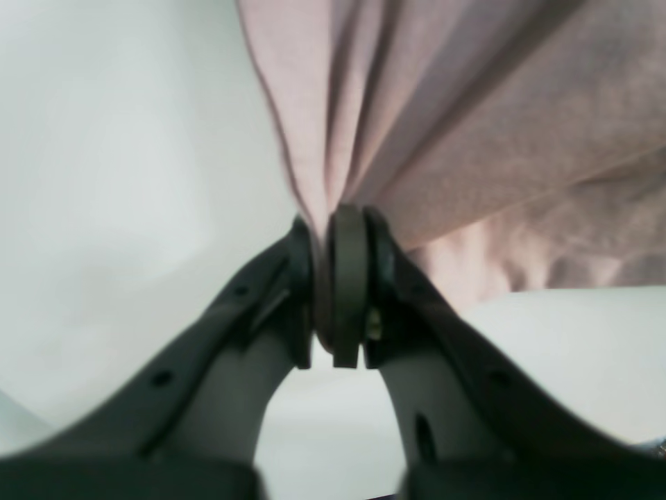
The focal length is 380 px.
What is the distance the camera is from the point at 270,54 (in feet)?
0.393

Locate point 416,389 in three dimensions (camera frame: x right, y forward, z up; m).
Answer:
(0.018, 0.081, -0.030)

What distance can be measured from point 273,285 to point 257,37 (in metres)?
0.082

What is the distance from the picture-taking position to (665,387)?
0.155 meters

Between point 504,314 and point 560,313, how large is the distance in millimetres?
21

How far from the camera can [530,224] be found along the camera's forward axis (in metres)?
0.140

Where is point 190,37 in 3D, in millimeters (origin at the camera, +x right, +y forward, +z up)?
(-50, 132, 74)

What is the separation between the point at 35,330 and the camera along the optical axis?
0.844ft

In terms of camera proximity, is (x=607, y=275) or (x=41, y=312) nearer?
(x=607, y=275)

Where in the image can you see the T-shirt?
(508, 105)

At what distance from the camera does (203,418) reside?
6.2 cm

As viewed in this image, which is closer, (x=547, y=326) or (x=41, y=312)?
(x=547, y=326)

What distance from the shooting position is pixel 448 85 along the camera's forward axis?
12.1cm

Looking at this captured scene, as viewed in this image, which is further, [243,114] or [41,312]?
[41,312]

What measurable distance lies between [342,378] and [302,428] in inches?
2.42

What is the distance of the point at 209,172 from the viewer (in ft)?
0.519

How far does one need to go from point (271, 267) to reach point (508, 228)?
0.095 m

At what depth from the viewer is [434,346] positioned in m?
0.072
